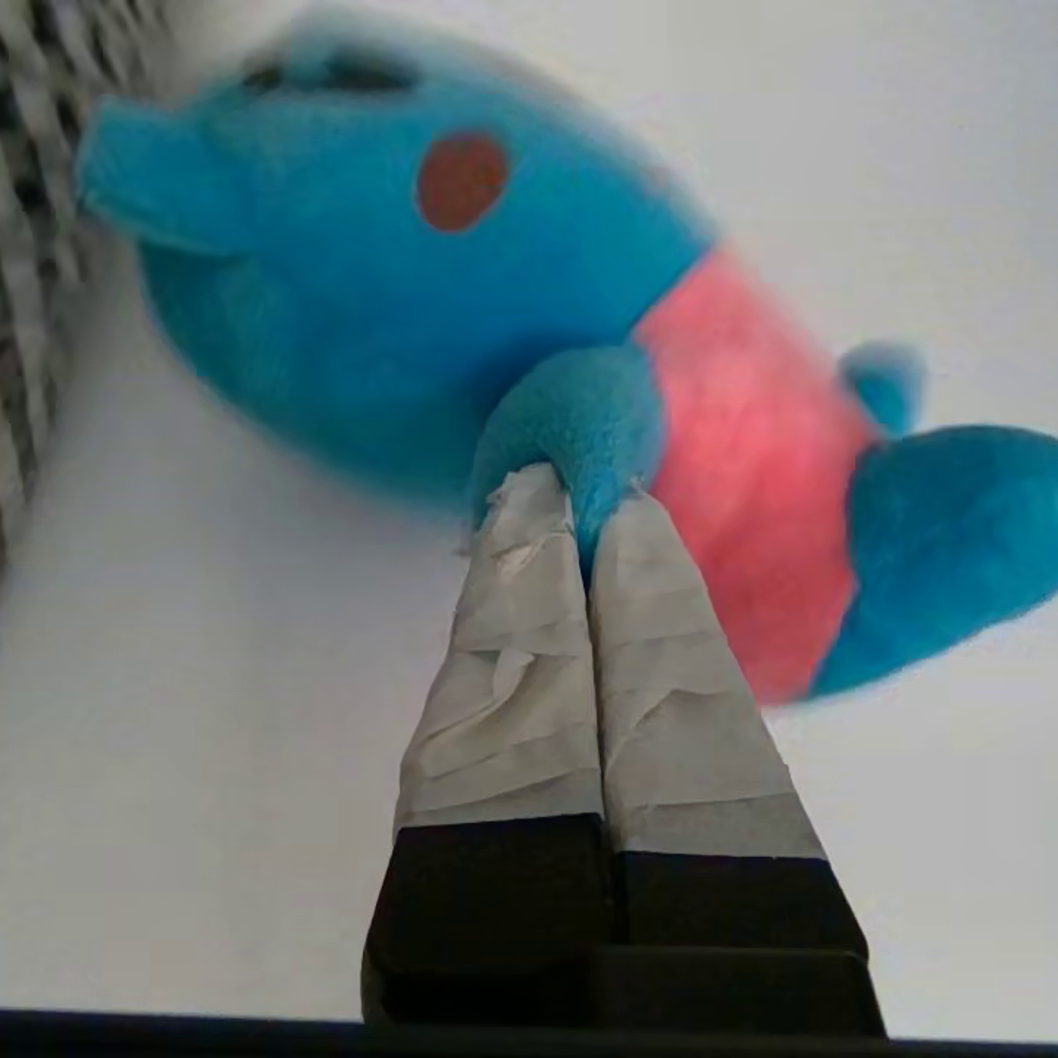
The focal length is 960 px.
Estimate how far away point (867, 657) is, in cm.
16.0
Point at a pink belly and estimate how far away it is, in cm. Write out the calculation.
Pixel: (769, 431)
Opposite edges: (677, 286), (842, 616)
Size in pixels = √((842 - 677)² + (616 - 286)²) = 369 px
True size ≈ 6.1 cm
Distance from the camera = focal length · true size / size in pixels = 960 · 6.1 / 369 = 15.9 cm
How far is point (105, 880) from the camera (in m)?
0.213
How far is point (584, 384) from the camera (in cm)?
13.8
